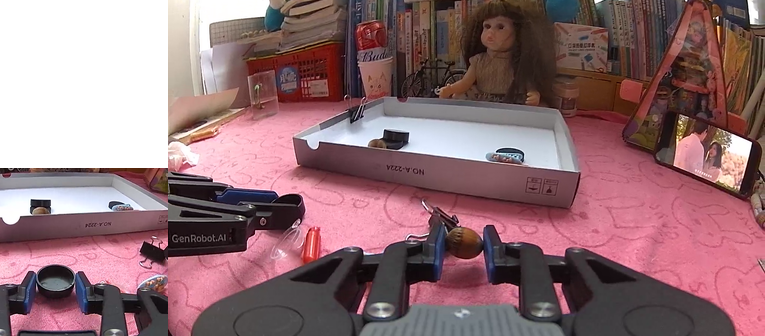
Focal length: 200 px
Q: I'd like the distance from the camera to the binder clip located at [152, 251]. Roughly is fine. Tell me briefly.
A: Estimated at 9 in.
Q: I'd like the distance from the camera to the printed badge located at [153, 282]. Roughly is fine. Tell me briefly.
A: Estimated at 7 in.
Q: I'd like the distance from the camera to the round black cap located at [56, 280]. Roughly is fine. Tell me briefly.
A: Estimated at 7 in.
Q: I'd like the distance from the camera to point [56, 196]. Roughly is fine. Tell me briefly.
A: Estimated at 15 in.
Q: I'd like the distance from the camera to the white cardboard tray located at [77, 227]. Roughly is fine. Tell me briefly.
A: Estimated at 10 in.
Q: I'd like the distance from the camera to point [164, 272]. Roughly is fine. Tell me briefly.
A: Estimated at 9 in.
